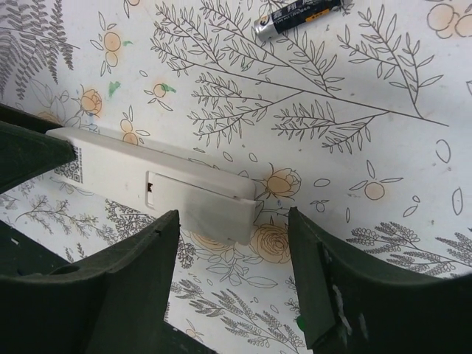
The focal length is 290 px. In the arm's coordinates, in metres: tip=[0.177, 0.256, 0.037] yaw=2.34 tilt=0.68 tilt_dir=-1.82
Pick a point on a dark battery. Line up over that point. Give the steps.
Dark battery: at (299, 15)
Spot straight below the gripper: (235, 215)
Error right in the picture ~ 0.025 m
Error up in the picture ~ 0.094 m
Picture right, in the arm's axes = (cos(yaw), sin(yaw)) = (cos(2.34), sin(2.34)) = (-0.696, 0.718)
Picture up, in the arm's axes = (-sin(yaw), cos(yaw)) = (-0.718, -0.696)
Move = error right * picture right + error up * picture up = 0.025 * (-0.696, 0.718) + 0.094 * (-0.718, -0.696) = (-0.085, -0.047) m
New position = tip + move = (0.177, 0.256) + (-0.085, -0.047) = (0.092, 0.209) m
Distance to move = sqrt((-0.085)**2 + (-0.047)**2) = 0.097 m
Lined up to begin with (within 0.02 m)? 0.097 >= 0.02, so no
